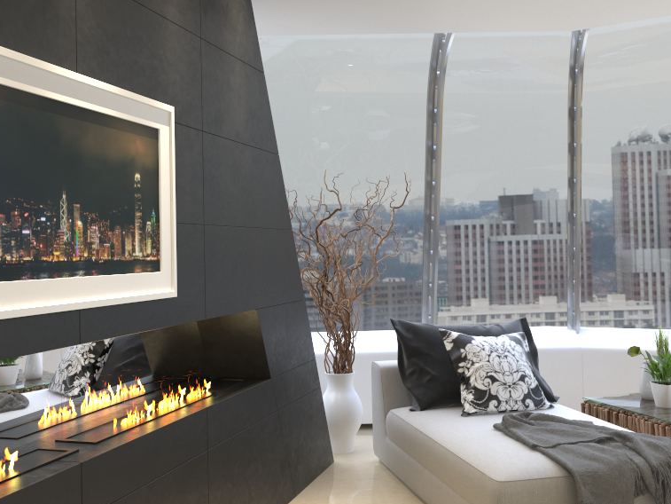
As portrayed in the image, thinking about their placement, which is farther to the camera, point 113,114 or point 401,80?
point 401,80

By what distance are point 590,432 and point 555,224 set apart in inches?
118

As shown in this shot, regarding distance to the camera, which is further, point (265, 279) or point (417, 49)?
point (417, 49)

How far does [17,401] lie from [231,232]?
53.3 inches

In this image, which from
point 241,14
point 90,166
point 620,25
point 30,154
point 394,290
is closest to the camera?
point 30,154

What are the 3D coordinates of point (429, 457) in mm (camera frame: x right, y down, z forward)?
(519, 1132, 4382)

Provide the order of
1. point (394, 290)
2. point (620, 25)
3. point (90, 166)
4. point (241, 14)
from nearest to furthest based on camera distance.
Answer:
point (90, 166) < point (241, 14) < point (620, 25) < point (394, 290)

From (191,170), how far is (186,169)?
0.04 metres

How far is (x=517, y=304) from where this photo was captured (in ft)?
22.8

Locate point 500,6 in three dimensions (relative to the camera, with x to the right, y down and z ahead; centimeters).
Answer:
(99, -147, 466)

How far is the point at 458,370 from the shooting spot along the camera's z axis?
16.2 feet

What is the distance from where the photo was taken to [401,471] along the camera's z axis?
489cm

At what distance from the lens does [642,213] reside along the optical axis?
6.46 m

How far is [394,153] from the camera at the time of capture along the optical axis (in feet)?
21.3

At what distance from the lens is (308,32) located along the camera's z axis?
16.8 feet

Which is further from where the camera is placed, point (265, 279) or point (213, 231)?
point (265, 279)

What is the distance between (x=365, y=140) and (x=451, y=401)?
241 cm

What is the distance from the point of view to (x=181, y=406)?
3.62 meters

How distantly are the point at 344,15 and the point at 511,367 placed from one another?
2403mm

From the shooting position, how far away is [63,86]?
2.61 metres

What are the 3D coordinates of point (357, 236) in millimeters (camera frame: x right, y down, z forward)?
(180, -127, 6387)

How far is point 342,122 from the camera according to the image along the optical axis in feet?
21.0

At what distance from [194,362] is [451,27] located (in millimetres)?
2677
